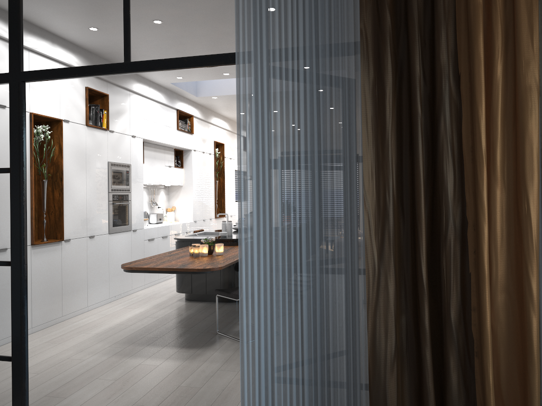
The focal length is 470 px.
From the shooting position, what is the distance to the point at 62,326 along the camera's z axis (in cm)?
532

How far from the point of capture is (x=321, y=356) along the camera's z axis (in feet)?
6.28

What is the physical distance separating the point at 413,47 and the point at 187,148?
7755mm

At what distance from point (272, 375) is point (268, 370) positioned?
4 centimetres

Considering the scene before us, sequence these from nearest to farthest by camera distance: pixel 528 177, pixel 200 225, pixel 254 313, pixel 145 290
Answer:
pixel 528 177 < pixel 254 313 < pixel 145 290 < pixel 200 225

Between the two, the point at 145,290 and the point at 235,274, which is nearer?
the point at 235,274

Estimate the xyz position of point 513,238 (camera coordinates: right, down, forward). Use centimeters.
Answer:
(88, 17, 171)

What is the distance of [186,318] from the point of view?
559 centimetres

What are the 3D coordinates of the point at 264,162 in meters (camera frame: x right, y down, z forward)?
(-0.03, -0.12, 2.00)

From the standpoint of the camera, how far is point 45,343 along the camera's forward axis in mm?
4710

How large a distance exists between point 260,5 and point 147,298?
18.1ft

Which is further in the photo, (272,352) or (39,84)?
(39,84)

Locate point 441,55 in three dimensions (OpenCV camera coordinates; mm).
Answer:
(633, -505, 1745)

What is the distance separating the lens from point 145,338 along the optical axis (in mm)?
4838

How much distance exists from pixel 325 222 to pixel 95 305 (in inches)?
202

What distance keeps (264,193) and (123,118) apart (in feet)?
18.0

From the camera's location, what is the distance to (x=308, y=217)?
194 centimetres

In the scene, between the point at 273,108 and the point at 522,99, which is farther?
the point at 273,108

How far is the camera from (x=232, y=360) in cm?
413

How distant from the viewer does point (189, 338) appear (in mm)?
4796

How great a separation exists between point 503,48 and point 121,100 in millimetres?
6030

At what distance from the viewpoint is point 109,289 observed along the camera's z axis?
650 cm

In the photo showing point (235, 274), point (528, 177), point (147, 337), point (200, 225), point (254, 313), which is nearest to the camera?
point (528, 177)
